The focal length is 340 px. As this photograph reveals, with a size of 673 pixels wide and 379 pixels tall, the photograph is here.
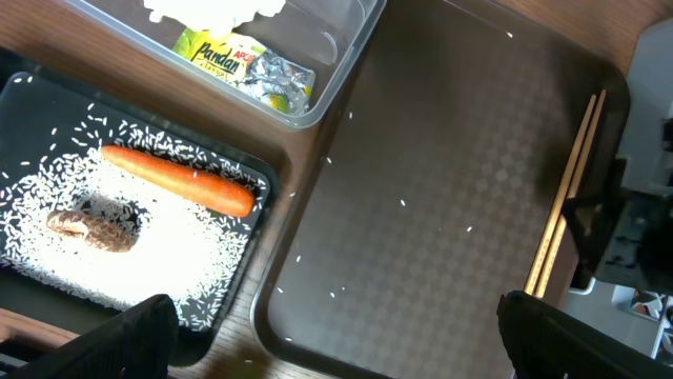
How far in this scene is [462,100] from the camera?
0.36 m

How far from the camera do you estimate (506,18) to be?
0.36m

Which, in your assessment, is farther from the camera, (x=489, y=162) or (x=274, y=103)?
(x=489, y=162)

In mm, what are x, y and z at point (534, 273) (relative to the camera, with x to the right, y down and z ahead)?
(209, 89, 363)

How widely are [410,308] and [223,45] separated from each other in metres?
0.31

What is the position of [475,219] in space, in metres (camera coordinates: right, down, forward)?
(0.143, 0.031, 0.356)

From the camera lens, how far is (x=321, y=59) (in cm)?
33.6

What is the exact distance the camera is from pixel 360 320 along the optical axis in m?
0.34

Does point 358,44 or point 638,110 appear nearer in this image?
point 358,44

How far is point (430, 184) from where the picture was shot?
35.0 cm

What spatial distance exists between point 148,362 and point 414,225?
0.29 meters

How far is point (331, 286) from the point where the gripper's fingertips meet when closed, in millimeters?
249

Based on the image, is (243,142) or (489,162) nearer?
(243,142)

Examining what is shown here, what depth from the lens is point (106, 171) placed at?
0.31m

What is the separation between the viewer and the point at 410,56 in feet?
1.15

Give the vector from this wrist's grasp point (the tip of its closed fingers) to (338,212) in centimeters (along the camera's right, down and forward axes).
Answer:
(0.0, -1.2, 24.3)

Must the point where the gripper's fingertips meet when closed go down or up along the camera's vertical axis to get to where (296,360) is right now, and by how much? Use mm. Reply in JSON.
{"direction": "down", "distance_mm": 131}

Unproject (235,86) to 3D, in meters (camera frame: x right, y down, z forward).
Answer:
(-0.095, -0.094, 0.311)

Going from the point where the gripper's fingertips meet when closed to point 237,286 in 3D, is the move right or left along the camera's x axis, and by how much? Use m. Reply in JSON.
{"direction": "left", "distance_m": 0.096}

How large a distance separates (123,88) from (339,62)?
205 millimetres

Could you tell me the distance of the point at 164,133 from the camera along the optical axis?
0.32 m

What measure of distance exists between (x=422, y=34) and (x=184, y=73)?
0.785 feet

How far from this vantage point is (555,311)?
0.261 feet

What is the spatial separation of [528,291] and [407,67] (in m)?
0.27

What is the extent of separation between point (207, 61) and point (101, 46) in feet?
0.33
